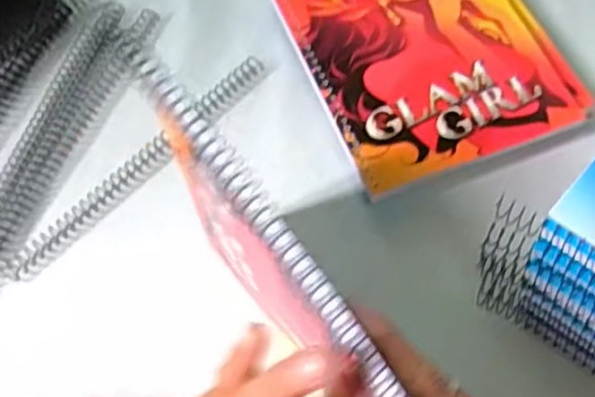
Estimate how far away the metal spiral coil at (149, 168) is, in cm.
44.2
